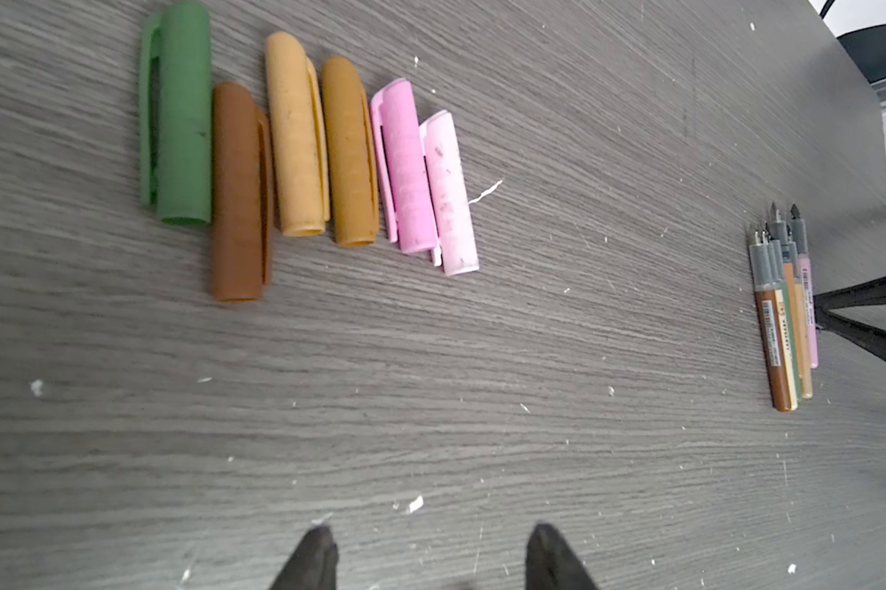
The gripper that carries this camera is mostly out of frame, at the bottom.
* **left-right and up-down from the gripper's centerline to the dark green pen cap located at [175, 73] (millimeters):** left by 67, up by 70
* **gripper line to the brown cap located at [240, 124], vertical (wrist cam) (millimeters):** up by 57
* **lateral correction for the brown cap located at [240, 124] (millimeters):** left by 52
